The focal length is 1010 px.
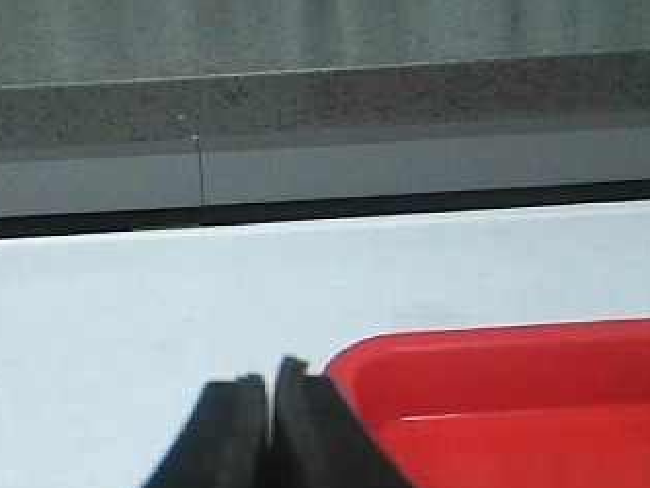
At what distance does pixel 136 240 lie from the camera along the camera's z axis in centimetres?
60.2

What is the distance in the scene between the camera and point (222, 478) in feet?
0.29

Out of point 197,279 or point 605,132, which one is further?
point 605,132

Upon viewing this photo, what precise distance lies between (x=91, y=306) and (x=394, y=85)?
0.702 feet

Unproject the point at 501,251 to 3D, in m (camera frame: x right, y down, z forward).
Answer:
(0.099, 0.004, 0.578)

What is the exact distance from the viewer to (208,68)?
0.59 m

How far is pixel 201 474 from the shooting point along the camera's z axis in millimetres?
88

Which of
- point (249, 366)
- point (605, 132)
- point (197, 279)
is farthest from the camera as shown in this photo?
point (605, 132)

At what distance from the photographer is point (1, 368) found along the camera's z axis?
0.48 m

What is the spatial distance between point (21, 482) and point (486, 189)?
13.27 inches

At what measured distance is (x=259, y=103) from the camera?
1.926 feet

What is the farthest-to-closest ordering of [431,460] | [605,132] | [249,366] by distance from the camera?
[605,132], [249,366], [431,460]

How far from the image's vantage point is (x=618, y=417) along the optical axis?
0.43 m

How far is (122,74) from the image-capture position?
0.58 meters

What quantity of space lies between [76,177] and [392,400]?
0.876 feet

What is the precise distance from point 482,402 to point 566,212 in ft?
0.72

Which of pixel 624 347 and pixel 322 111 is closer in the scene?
pixel 624 347

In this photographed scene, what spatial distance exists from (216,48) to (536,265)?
0.24 meters

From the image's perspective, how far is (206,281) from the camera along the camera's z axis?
0.56m

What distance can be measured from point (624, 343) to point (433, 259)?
0.15 meters

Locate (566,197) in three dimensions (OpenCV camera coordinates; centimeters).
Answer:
(14.8, -2.9, 63.2)

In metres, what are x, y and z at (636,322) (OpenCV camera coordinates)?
(0.132, 0.033, 0.443)

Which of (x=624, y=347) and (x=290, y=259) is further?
(x=290, y=259)
